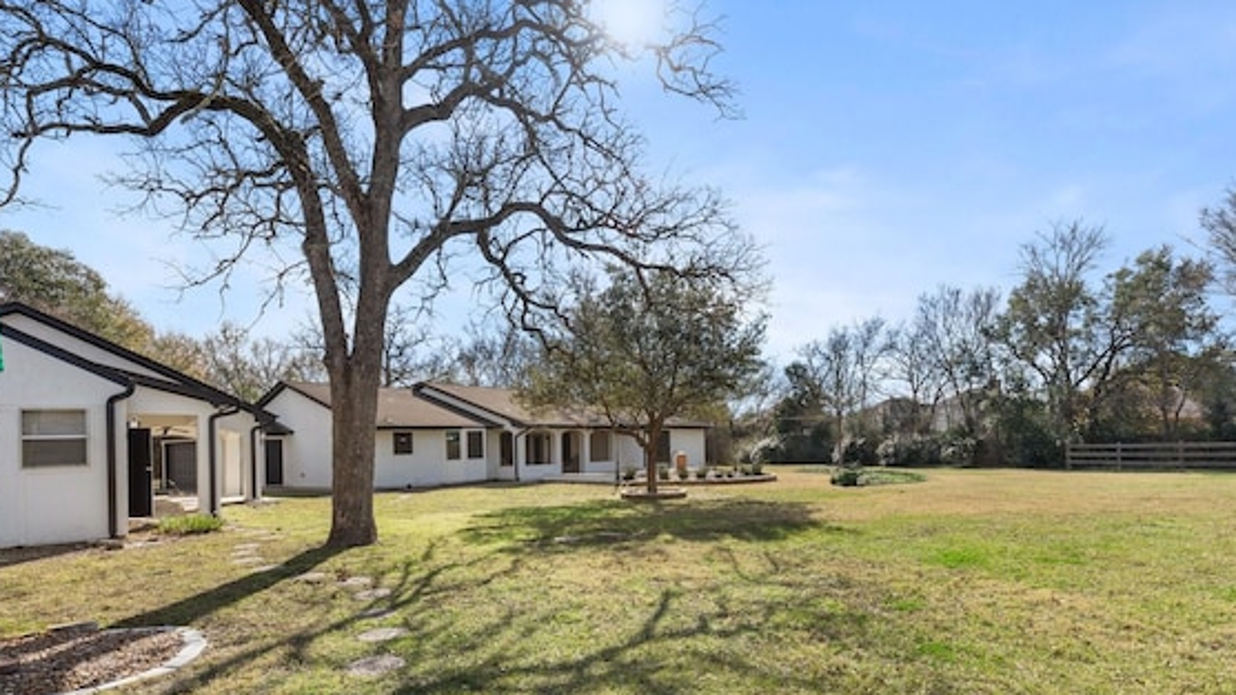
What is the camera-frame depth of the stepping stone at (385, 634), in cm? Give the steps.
Opposite edges: (358, 638), (406, 630)
Real size across the view ≈ 37.4 cm
Size in the image = √((406 − 358)² + (638 − 630)²) = 49 px
Focal length ≈ 690 px
Depth = focal length × real size / size in the image = 690 × 37.4 / 49 = 526.7 cm
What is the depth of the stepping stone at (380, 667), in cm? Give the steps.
Opposite edges: (347, 671), (405, 660)
Real size across the view ≈ 38.5 cm
Size in the image = √((405 − 347)² + (671 − 660)²) = 59 px
Depth = focal length × real size / size in the image = 690 × 38.5 / 59 = 450.3 cm
